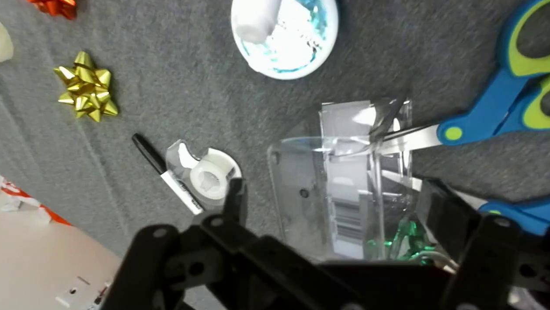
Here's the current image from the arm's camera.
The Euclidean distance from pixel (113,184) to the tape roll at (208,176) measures 17.5 cm.
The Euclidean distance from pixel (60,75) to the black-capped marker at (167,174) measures 14.0 cm.
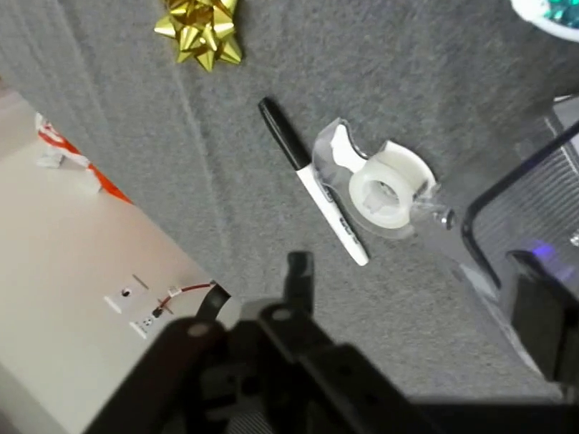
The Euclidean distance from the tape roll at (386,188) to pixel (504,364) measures 15.1 cm.
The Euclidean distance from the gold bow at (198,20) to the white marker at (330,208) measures 14.7 cm.
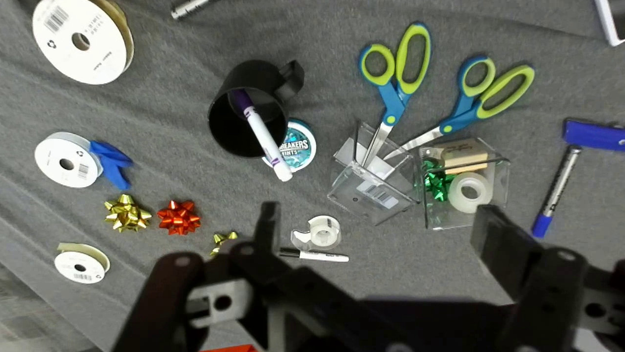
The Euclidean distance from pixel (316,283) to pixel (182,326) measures 3.3 cm.
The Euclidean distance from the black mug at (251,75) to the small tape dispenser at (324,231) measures 28.4 cm.
